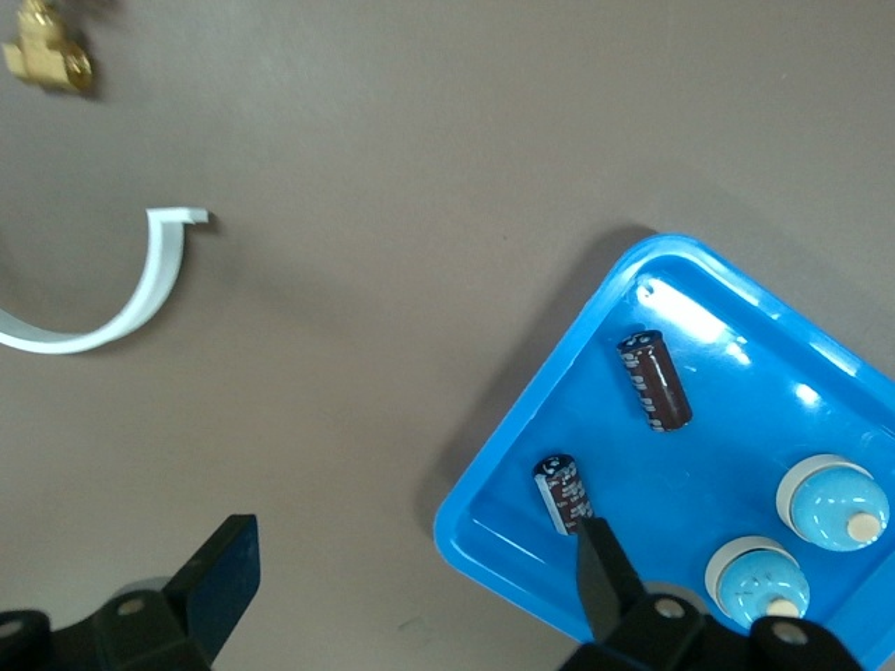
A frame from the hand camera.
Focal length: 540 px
[request] Measured from the gripper fingertips, where does the small brass valve sit? Use meters and the camera axes x right, y down, z forward, and give x, y, z.
[reply] [-0.222, -0.223, 0.144]
[request] Starting at the gripper's fingertips, how far do you go along each camera axis (x right, y down, z forward) to get to the capacitor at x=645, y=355? Answer in meters as x, y, z.
[reply] [0.131, -0.053, 0.173]
